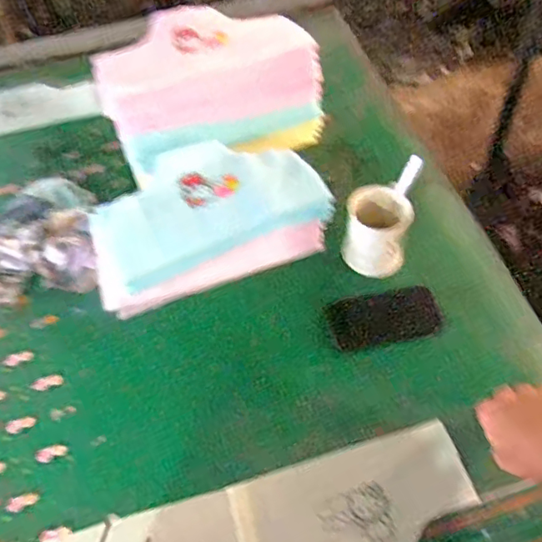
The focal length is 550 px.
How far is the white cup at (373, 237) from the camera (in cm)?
80.8
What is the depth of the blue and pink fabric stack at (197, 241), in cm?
82.5
